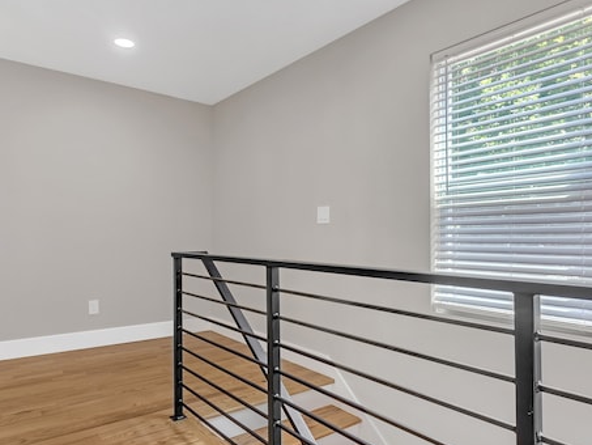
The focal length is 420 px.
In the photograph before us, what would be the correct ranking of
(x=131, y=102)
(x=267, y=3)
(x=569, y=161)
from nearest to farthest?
(x=569, y=161) → (x=267, y=3) → (x=131, y=102)

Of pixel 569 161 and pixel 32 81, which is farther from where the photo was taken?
pixel 32 81

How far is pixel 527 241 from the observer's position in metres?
2.11

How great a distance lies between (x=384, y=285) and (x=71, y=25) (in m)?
2.67

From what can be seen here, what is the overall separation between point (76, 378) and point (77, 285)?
3.23 feet

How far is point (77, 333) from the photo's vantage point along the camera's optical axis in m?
3.61

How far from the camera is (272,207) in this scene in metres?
3.68

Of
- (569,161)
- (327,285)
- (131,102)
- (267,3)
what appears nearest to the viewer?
(569,161)

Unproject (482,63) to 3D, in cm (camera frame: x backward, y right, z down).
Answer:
(-232, 98, -83)

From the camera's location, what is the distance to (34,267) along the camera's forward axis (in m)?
3.42

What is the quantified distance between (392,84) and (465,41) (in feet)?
1.60

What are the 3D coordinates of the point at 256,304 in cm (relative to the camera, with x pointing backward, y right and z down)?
(-380, -36, 74)

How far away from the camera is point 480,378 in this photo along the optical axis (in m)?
2.24

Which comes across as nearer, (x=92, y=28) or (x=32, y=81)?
(x=92, y=28)

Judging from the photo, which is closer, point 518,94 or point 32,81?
point 518,94

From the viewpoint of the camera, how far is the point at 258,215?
385 cm

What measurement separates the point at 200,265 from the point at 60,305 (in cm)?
135

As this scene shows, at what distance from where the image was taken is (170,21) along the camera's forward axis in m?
2.76

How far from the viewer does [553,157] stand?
6.66ft

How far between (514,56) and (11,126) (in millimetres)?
3587

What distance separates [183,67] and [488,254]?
2.71 metres

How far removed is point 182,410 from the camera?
2.28 meters

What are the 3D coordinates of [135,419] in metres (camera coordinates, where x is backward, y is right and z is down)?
(-2.26, -0.89, 1.09)
